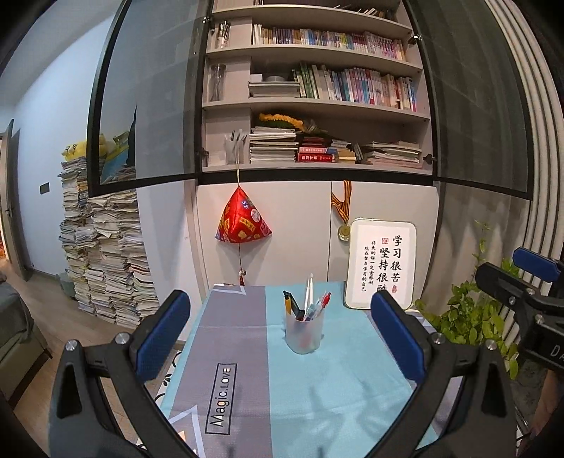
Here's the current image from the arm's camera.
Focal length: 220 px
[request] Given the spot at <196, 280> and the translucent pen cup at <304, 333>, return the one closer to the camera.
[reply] translucent pen cup at <304, 333>
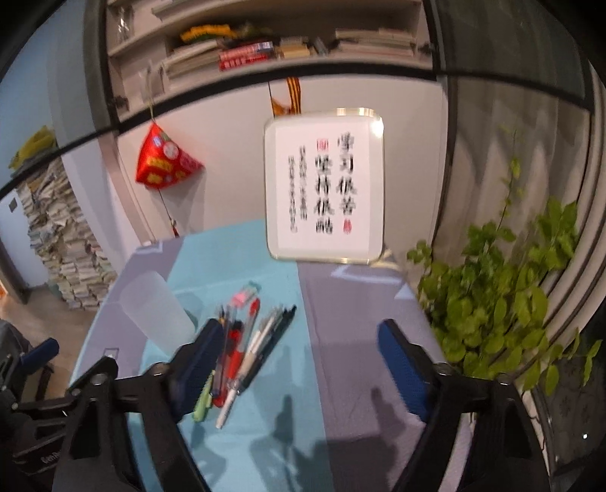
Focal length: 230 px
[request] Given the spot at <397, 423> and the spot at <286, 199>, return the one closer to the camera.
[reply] spot at <397, 423>
